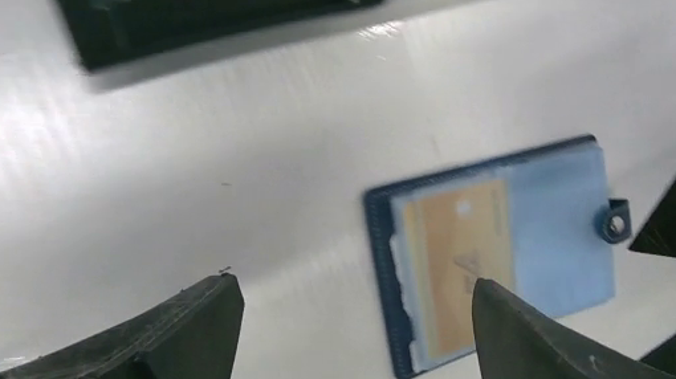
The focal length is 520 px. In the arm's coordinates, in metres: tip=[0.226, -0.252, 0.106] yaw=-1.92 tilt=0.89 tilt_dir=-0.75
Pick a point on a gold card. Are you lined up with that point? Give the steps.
Gold card: at (457, 228)
Spot straight below the gripper: (270, 245)
Gap right in the image ≈ 0.097 m
Gap up in the image ≈ 0.005 m
Image right, in the arm's axes = (cos(yaw), sin(yaw)) = (cos(-1.92), sin(-1.92)) = (-0.342, -0.940)
Image up, in the arm's axes = (-sin(yaw), cos(yaw)) = (0.940, -0.342)
Move = gap right × image right + gap up × image up = 0.097 × (-0.342, -0.940) + 0.005 × (0.940, -0.342) = (-0.028, -0.093) m
New position = tip + move = (0.226, -0.252) + (-0.028, -0.093) = (0.198, -0.345) m
Length of the move = √((-0.028)² + (-0.093)²) = 0.097 m
Lined up (within 0.02 m)? 0.097 ≥ 0.02, so no
